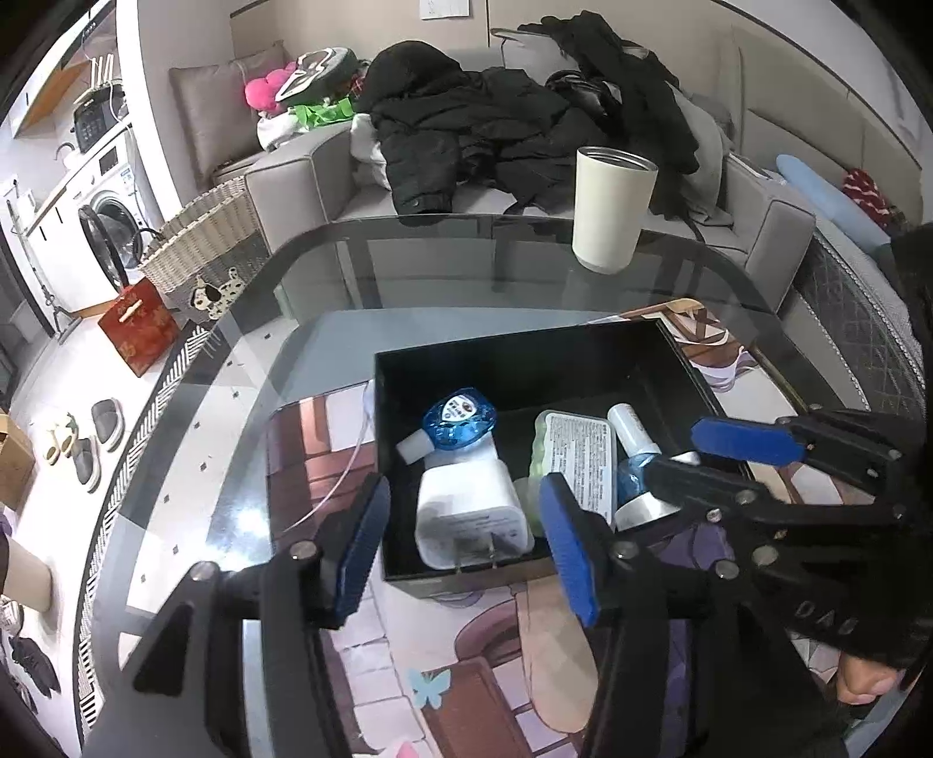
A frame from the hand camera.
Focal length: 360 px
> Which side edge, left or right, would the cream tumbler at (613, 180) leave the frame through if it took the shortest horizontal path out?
Right
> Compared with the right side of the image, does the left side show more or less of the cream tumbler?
Less
